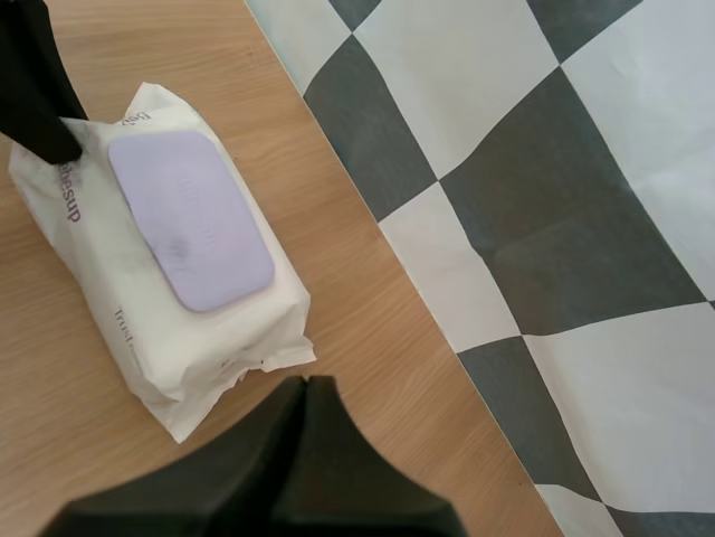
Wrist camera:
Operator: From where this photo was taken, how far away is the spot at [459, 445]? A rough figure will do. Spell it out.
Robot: forty-two centimetres
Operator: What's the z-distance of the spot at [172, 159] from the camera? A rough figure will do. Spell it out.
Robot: twenty-seven centimetres
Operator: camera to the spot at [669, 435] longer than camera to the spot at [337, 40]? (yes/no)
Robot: no
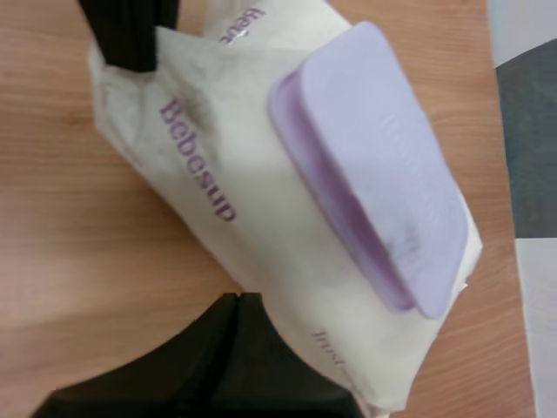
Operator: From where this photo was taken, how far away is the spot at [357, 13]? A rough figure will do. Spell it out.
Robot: twenty-four centimetres
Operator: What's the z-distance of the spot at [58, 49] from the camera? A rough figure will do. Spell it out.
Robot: seventeen centimetres
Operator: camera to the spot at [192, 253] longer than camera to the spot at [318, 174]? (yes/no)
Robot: yes
